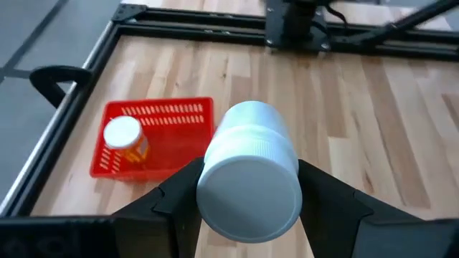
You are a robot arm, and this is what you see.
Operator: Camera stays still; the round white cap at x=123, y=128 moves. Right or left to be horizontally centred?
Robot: right
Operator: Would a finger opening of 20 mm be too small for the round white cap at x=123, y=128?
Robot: yes
